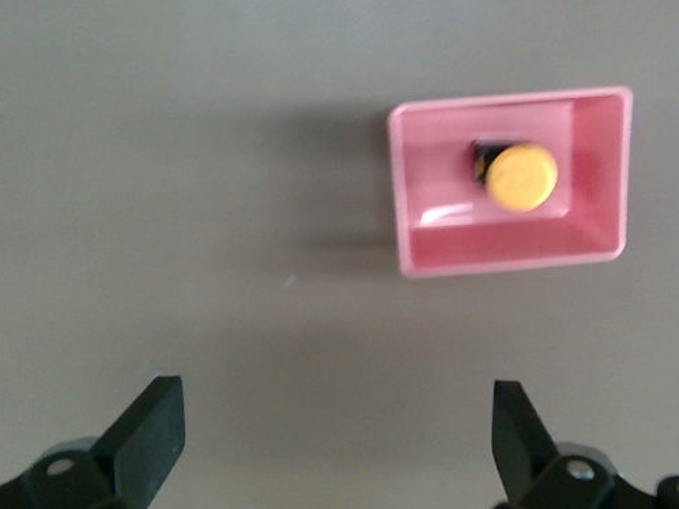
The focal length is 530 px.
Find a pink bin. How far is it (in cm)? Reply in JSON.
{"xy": [453, 230], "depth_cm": 39.8}
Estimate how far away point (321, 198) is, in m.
0.395
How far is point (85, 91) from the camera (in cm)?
37.0
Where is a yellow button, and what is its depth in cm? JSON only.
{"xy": [524, 173], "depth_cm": 31.1}
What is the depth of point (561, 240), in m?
0.370
